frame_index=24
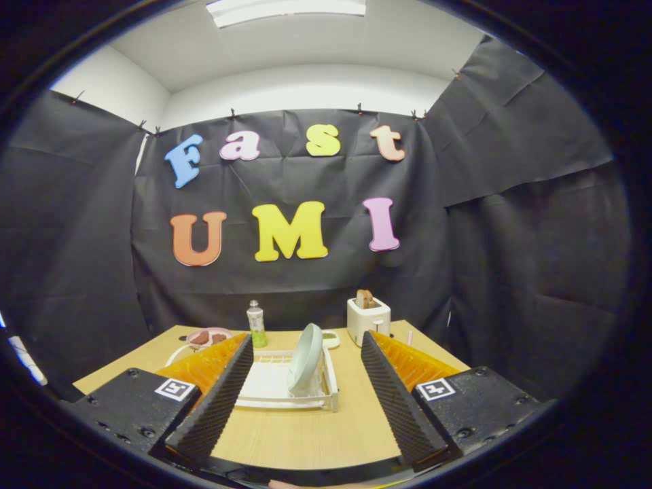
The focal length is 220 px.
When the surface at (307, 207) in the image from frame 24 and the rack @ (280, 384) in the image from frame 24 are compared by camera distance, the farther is the surface at (307, 207) in the image from frame 24.
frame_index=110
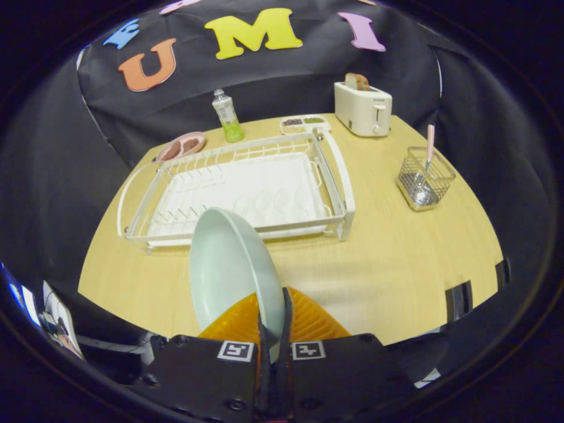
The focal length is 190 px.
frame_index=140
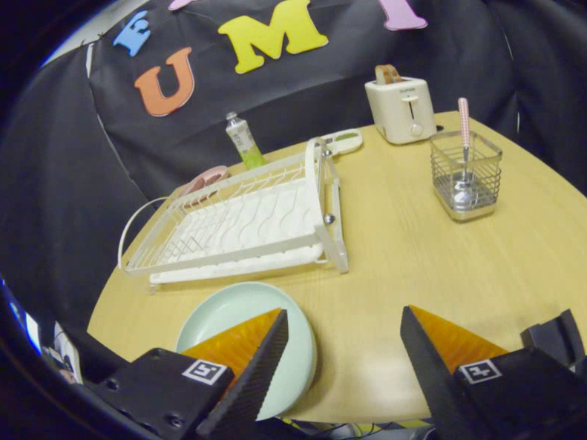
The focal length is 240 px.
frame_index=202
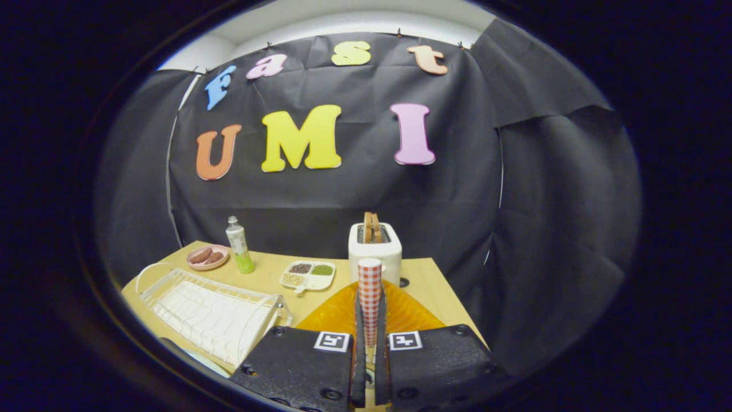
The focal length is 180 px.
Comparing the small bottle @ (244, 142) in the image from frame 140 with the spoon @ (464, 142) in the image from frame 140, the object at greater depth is the small bottle.
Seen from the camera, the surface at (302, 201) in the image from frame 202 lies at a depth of 0.697 meters.
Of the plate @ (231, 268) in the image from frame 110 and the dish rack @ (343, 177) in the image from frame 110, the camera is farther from the dish rack.
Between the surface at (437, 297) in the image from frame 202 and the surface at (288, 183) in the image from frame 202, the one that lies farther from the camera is the surface at (288, 183) in the image from frame 202.
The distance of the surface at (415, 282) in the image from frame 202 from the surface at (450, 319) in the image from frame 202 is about 0.187 meters.
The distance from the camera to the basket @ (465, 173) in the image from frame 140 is 0.225 meters.
